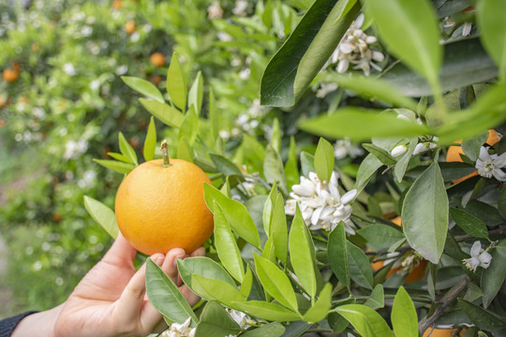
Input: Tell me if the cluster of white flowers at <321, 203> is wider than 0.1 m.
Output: No
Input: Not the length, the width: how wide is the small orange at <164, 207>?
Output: My estimate is 0.084 m.
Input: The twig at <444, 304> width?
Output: About 0.006 m.
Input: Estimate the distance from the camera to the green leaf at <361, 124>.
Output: The camera is 0.303 m from the green leaf at <361, 124>.
